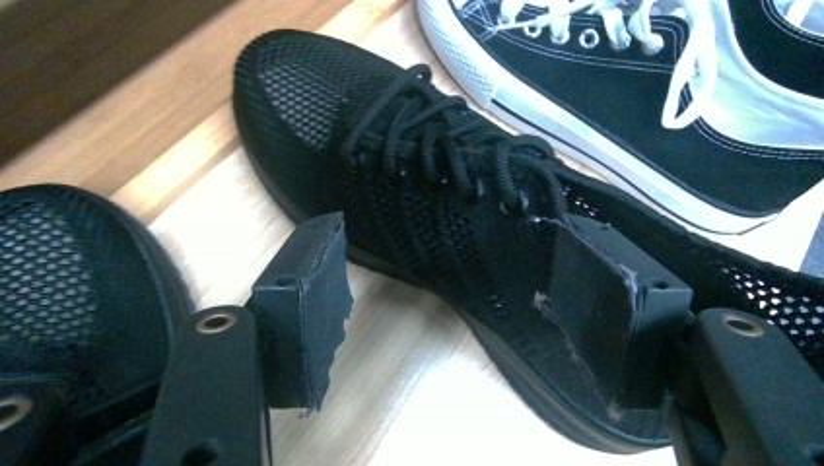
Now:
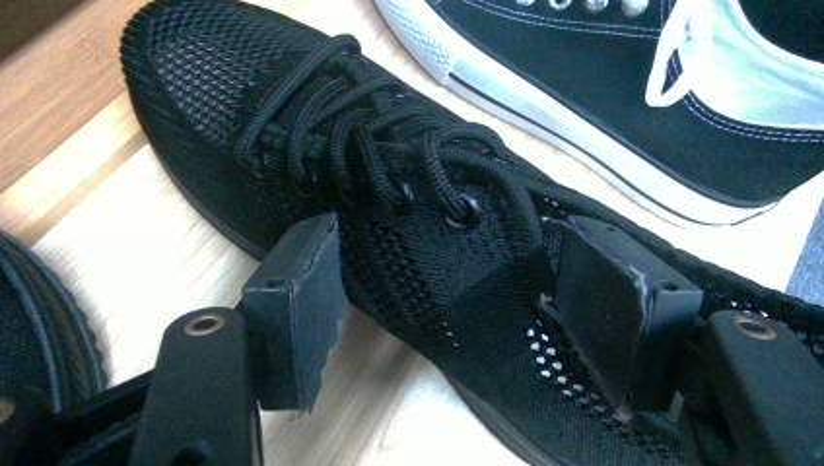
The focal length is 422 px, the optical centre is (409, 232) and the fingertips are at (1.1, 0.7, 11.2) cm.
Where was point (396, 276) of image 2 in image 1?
[461, 254]
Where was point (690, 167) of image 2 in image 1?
[701, 181]
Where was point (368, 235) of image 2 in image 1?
[442, 220]
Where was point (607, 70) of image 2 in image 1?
[628, 99]
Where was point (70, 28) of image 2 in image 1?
[176, 55]
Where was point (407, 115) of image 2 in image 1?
[472, 128]
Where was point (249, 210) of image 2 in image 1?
[337, 201]
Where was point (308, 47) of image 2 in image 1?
[388, 73]
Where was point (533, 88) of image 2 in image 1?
[566, 113]
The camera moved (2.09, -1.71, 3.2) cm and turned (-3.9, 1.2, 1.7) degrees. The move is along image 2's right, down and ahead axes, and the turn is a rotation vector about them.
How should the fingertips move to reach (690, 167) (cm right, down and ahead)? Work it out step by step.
Same point in image 1: (701, 181)
Lens distortion: small
With the camera's turn undone = (701, 181) rotated by (3.9, -1.2, -1.7) degrees = (689, 144)
Disparity in y = 144 − 167 = -23 px
Pixels from centre = 144 − 232 = -88 px
Depth = (focal length × move down − pixels from centre × move ahead) / disparity = (422 × (-1.71) − (-88) × 3.2) / (-23) = (-721.62 − (-281.6)) / (-23) = -440.02 / (-23) = 19.1 cm
Right of the camera ≈ 12.9 cm
Down from the camera ≈ -2.9 cm
Offset = (right, down, depth) − fingertips = (12.9, -2.9, 19.1) − (1.1, 0.7, 11.2) = (11.8, -3.6, 7.9) cm
Is that point where the fingertips would close? no
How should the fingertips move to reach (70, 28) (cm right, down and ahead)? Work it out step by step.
Same point in image 1: (176, 55)
Lens distortion: small
With the camera's turn undone = (176, 55) rotated by (3.9, -1.2, -1.7) degrees = (151, 25)
Disparity in x = 151 − 70 = 81 px
Pixels from centre = 151 − 409 = -258 px
Depth = (focal length × move right − pixels from centre × move ahead) / disparity = (422 × 2.09 − (-258) × 3.2) / 81 = (881.98 − (-825.6)) / 81 = 1707.58 / 81 = 21.1 cm
Right of the camera ≈ -17.1 cm
Down from the camera ≈ -10.3 cm
Offset = (right, down, depth) − fingertips = (-17.1, -10.3, 21.1) − (1.1, 0.7, 11.2) = (-18.2, -11.0, 9.9) cm
Is that point where the fingertips would close? no
